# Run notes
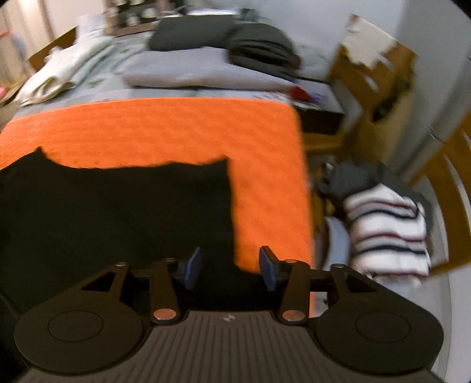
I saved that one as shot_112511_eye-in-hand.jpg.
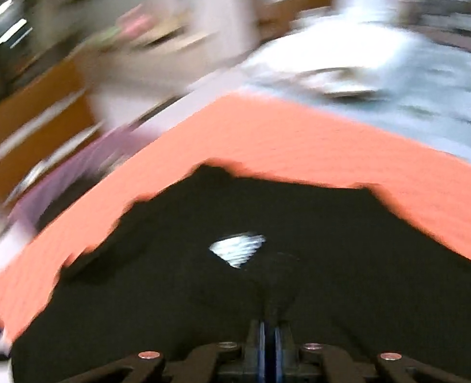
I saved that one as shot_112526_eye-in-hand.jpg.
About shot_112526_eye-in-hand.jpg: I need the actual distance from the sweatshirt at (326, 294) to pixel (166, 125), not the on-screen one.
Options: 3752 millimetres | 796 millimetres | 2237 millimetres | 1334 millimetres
2237 millimetres
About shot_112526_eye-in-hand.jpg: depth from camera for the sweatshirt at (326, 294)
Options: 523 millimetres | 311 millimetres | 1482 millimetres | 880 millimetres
311 millimetres
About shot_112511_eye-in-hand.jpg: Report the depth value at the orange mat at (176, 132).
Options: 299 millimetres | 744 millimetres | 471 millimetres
299 millimetres
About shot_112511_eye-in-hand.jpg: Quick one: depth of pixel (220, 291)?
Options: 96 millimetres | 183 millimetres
183 millimetres
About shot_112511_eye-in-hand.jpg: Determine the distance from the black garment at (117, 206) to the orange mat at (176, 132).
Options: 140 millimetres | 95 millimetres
140 millimetres
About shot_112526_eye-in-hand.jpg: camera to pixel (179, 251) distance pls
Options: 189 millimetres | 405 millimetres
405 millimetres
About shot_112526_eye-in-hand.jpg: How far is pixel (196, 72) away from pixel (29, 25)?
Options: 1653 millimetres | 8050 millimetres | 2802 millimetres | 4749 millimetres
2802 millimetres
